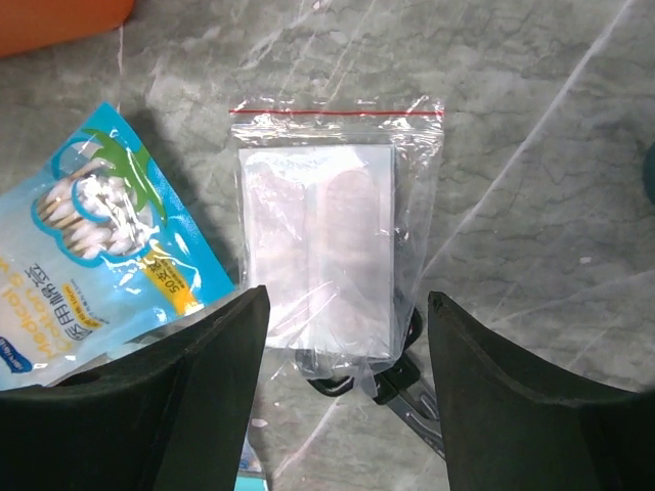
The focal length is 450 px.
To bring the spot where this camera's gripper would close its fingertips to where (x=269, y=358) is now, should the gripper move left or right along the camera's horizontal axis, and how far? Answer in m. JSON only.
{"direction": "left", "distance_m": 0.034}

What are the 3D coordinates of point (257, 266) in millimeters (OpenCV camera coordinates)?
(-31, 9, 200)

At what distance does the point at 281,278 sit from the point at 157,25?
120 mm

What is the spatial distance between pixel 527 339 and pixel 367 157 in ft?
0.342

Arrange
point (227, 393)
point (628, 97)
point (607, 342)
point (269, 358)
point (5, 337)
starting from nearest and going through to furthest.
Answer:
point (227, 393) → point (628, 97) → point (607, 342) → point (269, 358) → point (5, 337)

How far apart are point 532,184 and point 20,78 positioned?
23.2 centimetres

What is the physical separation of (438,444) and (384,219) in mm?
111

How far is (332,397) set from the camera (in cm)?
21.1

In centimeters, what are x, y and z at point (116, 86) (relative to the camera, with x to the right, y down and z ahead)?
(-9.3, -7.0, 20.3)

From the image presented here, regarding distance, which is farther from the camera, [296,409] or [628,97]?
[296,409]

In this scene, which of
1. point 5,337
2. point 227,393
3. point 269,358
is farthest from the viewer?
point 5,337

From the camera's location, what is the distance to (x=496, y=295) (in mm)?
185

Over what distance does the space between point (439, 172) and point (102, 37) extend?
0.514ft

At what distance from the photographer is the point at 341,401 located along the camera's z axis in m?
0.214

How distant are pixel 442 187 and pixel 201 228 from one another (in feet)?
0.363

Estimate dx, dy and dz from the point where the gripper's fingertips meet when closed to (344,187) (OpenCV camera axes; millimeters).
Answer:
(1, -42, 35)

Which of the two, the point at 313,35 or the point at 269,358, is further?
the point at 269,358

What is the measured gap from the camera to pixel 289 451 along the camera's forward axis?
0.749 feet

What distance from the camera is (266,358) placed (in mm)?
218

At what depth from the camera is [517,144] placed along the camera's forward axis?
169 mm

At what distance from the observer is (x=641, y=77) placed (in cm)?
15.4

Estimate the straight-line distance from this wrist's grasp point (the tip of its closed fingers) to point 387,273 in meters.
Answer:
0.040

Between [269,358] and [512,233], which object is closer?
[512,233]

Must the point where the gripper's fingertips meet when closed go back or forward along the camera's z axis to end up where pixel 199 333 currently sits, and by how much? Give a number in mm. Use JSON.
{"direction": "back", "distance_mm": 45}

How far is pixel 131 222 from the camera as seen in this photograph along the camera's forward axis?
0.199 metres

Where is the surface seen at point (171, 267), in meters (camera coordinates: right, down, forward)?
(-0.069, 0.010, 0.202)

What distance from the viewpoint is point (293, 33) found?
180mm
